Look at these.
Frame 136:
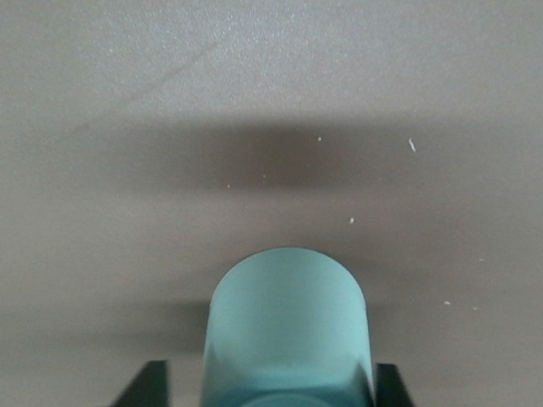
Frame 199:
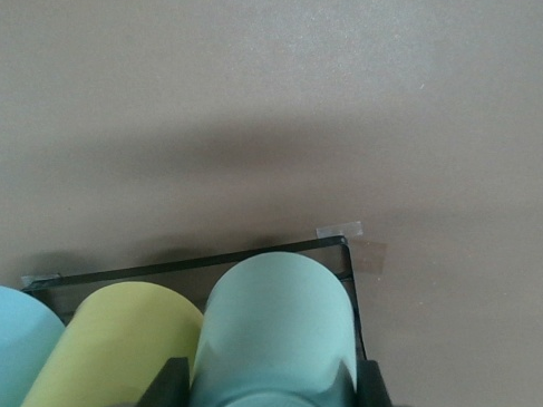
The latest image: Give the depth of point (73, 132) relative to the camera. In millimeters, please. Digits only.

280

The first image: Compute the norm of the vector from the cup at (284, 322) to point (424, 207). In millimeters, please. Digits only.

87

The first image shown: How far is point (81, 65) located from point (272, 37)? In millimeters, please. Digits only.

78

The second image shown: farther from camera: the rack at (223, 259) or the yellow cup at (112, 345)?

rack

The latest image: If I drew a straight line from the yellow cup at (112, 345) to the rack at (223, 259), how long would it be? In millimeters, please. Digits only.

121

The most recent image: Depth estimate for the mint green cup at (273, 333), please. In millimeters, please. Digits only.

147

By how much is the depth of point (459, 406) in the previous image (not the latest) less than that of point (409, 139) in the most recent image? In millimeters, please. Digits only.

53

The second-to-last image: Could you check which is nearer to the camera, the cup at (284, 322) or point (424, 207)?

cup at (284, 322)

